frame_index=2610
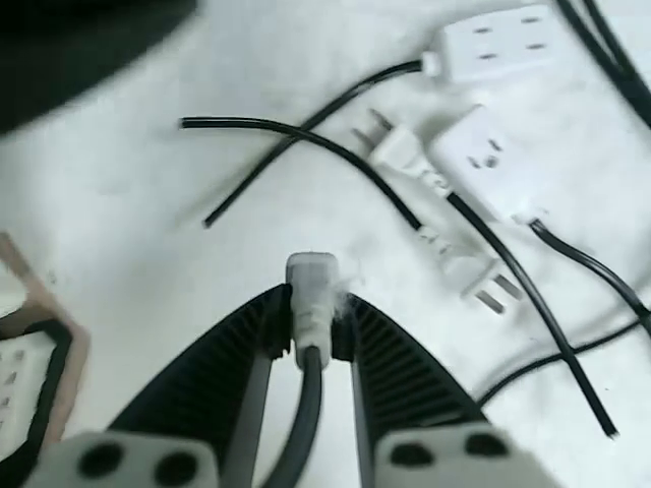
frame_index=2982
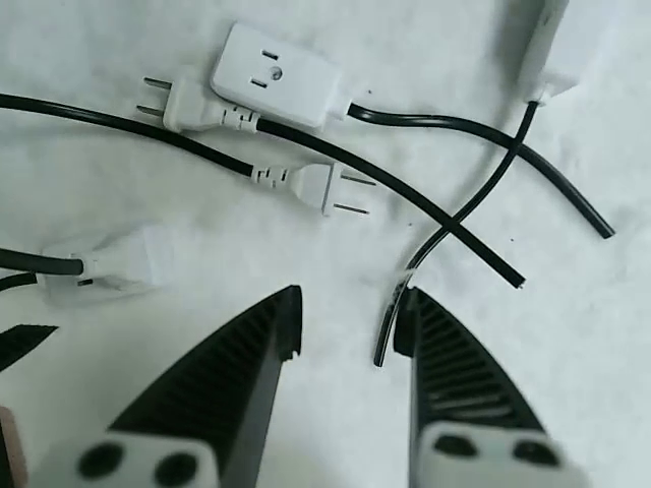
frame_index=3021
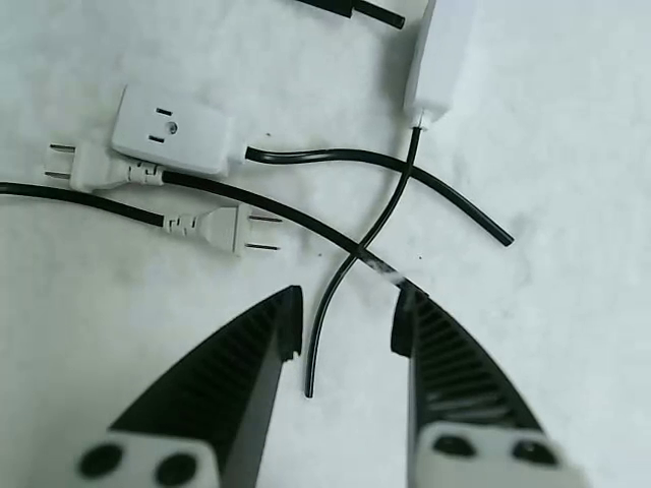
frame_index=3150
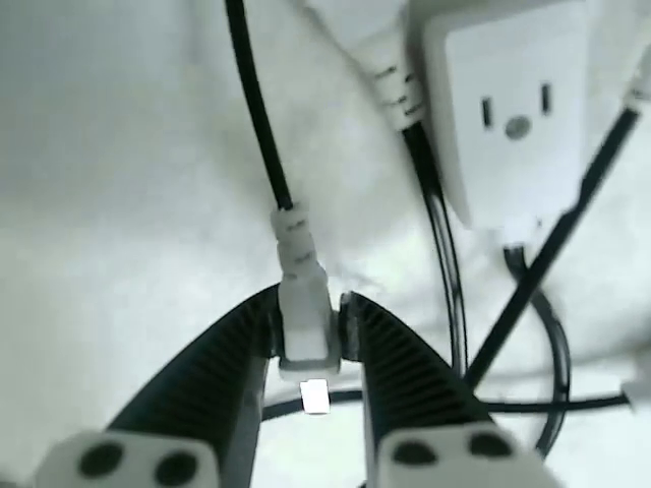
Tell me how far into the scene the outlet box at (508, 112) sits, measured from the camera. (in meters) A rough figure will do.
0.10

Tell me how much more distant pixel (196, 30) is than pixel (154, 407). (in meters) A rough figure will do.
0.02

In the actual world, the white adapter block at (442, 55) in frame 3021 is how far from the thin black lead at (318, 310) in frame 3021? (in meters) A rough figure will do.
0.12

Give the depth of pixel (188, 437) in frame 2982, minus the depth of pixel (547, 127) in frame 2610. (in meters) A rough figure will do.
-0.14

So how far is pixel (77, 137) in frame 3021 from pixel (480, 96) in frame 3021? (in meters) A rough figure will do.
0.19

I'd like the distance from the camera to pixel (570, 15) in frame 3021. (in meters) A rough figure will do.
0.21

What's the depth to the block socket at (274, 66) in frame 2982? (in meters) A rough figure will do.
0.18

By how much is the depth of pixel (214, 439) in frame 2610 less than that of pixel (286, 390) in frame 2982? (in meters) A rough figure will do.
0.13

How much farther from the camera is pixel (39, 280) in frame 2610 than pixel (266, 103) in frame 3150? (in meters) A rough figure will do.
0.10

